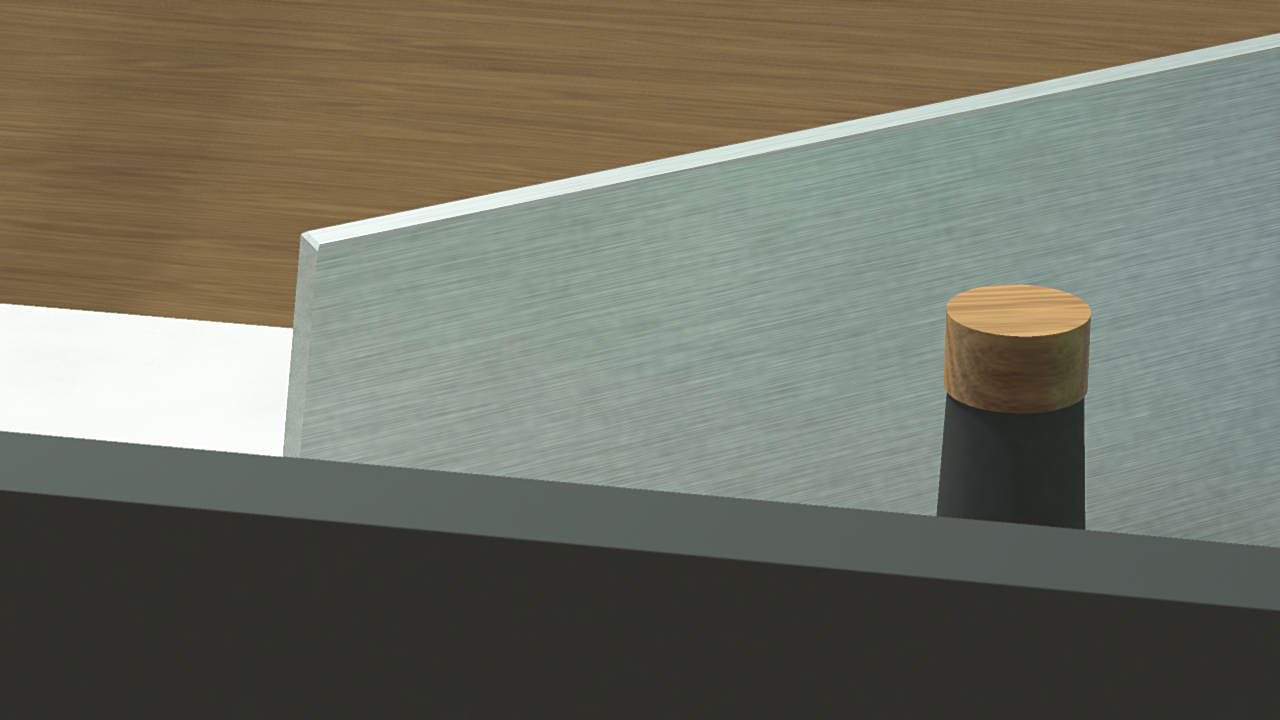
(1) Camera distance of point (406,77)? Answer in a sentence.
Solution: It's about 160.2 inches away.
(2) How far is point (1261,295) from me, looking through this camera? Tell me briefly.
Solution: Close to 47.1 inches.
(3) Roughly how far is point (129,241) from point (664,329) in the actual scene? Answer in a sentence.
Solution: The distance is about 103.1 inches.
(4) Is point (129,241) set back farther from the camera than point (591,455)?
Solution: Yes
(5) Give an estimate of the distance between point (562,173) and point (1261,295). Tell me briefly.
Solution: Approximately 104.1 inches.
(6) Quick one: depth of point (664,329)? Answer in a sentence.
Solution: It's roughly 42.7 inches from the lens.
